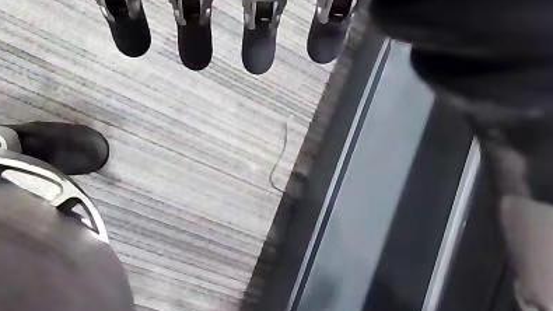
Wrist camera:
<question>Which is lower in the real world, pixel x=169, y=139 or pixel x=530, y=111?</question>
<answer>pixel x=169, y=139</answer>
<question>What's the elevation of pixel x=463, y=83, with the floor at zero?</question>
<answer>549mm</answer>
